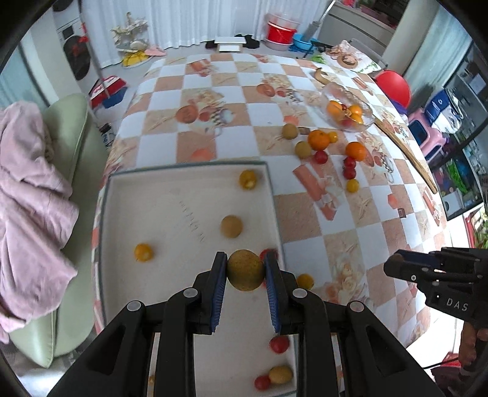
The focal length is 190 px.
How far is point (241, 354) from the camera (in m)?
0.173
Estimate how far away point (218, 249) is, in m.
0.215
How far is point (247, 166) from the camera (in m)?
0.232
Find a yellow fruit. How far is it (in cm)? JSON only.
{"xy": [143, 251], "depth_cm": 18.3}
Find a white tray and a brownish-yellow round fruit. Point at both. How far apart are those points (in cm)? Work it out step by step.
White tray: at (153, 207), depth ~ 22.2 cm
Brownish-yellow round fruit: at (244, 265), depth ~ 10.9 cm
Gap in the image plane ~ 12.3 cm
Depth gap = 22.2 - 10.9 = 11.3 cm
Distance = sqrt(gap in the image plane**2 + depth gap**2) = sqrt(12.3**2 + 11.3**2) = 16.7 cm
